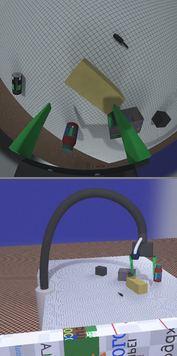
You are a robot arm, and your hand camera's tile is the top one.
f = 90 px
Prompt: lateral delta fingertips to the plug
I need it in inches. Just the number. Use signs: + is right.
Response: 3

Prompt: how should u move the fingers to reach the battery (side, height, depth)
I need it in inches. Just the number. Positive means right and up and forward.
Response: (-7, 1, 3)

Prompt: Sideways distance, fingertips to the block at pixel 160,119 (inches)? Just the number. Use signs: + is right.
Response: 10

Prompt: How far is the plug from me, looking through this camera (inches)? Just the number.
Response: 6

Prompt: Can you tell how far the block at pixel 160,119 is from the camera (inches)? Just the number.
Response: 8

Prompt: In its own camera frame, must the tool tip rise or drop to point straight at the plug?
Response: up

